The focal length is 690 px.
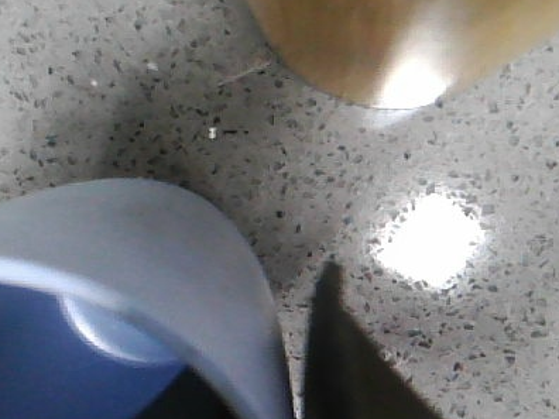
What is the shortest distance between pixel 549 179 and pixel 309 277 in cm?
6.8

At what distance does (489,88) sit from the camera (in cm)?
18.0

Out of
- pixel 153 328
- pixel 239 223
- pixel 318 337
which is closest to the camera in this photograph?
pixel 153 328

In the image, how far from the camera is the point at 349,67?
0.422 feet

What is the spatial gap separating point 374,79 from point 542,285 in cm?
8.3

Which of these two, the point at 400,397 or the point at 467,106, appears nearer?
the point at 400,397

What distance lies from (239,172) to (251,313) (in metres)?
0.08

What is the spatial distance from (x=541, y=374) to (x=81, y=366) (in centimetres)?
11.7

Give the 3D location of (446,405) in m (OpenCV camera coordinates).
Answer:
(0.044, 0.052, 0.184)

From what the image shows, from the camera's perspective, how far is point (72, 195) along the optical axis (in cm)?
11.5

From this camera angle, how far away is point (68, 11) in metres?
0.18

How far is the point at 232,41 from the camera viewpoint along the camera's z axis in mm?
183

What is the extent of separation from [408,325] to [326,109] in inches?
2.42

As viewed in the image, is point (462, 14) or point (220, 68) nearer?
point (462, 14)

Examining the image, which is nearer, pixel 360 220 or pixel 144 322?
pixel 144 322

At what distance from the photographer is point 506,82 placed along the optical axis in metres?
0.18

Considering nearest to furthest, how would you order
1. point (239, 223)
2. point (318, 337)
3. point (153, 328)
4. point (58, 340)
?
point (153, 328)
point (318, 337)
point (58, 340)
point (239, 223)

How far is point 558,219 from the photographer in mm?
181

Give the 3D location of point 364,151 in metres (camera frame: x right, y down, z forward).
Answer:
(0.023, -0.015, 0.183)

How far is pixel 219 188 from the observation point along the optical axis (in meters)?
0.18

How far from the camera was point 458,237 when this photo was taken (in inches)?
7.18

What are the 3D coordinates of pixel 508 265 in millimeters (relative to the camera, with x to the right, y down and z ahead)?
(61, 15, 182)
